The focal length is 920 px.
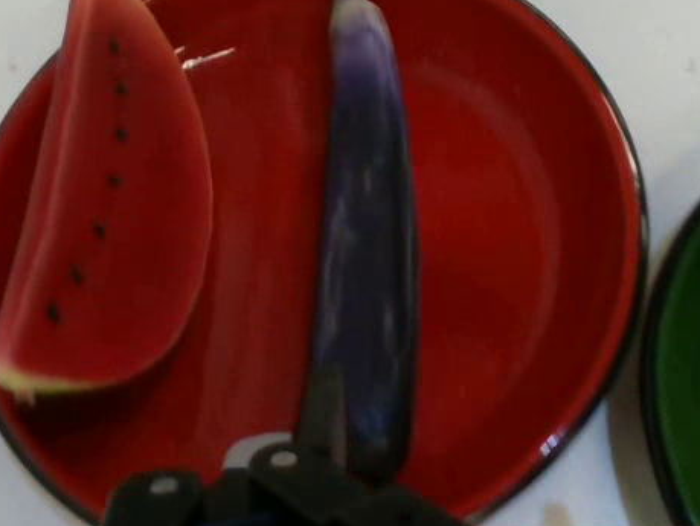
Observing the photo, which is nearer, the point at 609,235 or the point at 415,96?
the point at 609,235

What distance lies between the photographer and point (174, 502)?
0.119m

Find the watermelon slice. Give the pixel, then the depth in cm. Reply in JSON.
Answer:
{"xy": [105, 188], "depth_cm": 31.0}

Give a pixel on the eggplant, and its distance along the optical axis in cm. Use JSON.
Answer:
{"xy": [366, 227], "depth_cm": 31.9}

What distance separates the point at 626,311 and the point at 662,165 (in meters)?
0.084

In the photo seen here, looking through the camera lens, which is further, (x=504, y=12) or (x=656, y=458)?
(x=504, y=12)

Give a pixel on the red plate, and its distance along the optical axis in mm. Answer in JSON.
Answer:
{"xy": [528, 197], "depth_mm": 354}

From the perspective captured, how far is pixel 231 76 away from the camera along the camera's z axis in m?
0.390

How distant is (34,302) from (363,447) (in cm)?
10.9

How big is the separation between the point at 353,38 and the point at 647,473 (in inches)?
7.46

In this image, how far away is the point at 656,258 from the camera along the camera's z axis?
344mm

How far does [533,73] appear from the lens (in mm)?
354

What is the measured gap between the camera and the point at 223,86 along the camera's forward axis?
38.9 cm

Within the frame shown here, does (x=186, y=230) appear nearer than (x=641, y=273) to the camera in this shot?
No

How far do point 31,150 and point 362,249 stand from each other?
0.139 m

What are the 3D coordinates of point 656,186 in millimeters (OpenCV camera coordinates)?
(119, -30, 355)

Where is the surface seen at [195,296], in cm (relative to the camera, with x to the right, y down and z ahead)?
(-5.7, 1.2, 34.6)

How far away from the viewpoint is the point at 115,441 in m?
0.332

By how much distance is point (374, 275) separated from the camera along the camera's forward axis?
0.311m

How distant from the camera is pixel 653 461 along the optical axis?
0.958 feet
